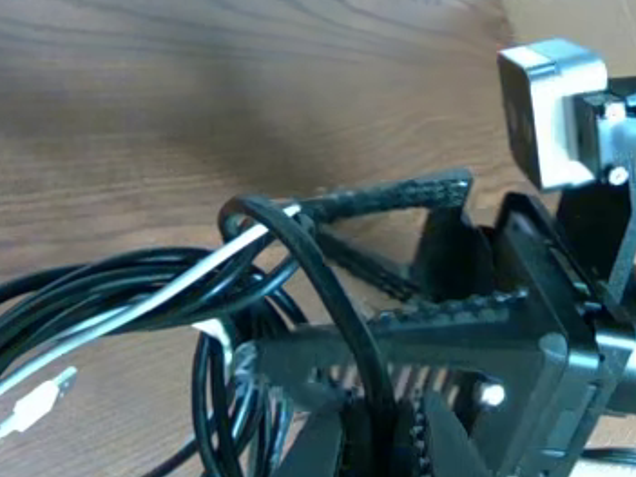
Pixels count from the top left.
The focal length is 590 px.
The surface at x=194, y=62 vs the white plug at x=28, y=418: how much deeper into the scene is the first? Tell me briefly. Roughly 0.161 m.
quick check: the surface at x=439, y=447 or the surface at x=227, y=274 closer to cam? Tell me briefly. The surface at x=439, y=447, by the look of it.
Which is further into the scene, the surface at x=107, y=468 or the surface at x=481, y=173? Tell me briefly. the surface at x=481, y=173
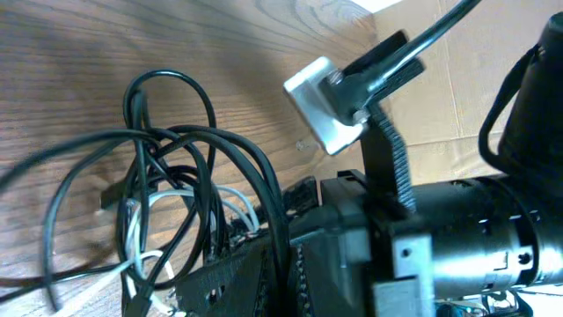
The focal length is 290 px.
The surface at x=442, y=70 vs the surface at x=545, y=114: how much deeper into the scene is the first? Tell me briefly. Roughly 0.660 m.
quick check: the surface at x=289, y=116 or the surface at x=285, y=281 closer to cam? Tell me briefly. The surface at x=285, y=281, by the look of it.
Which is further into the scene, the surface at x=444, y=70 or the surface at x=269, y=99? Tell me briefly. the surface at x=444, y=70
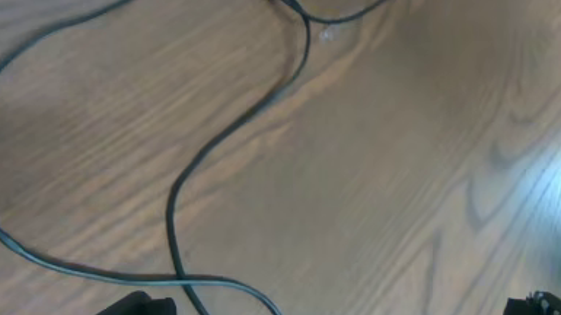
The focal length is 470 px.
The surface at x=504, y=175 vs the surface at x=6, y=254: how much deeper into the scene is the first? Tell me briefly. Roughly 0.194 m.
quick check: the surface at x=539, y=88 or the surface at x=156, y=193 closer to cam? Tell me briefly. The surface at x=156, y=193, by the look of it.
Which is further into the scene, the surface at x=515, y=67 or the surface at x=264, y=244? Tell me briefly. the surface at x=515, y=67
